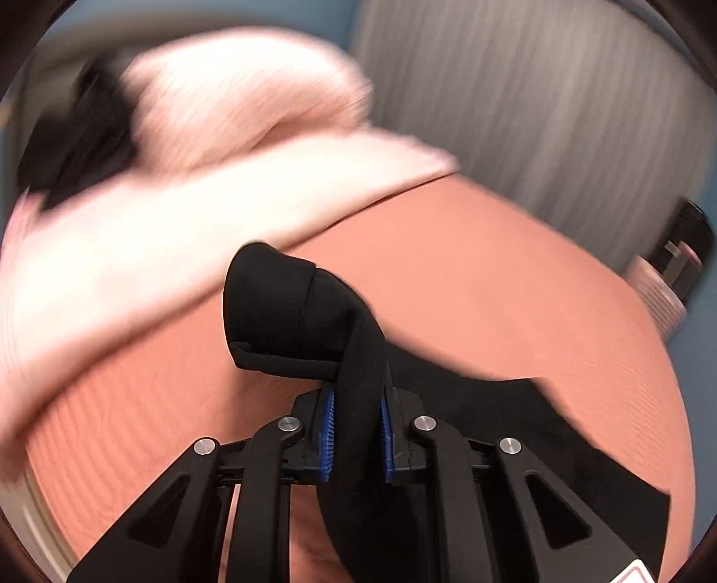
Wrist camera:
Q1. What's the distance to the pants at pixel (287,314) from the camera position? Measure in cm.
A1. 12.5 cm

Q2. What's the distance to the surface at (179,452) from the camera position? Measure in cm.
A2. 15.8 cm

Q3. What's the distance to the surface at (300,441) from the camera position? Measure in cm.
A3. 7.7 cm

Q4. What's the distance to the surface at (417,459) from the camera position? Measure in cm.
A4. 6.9 cm

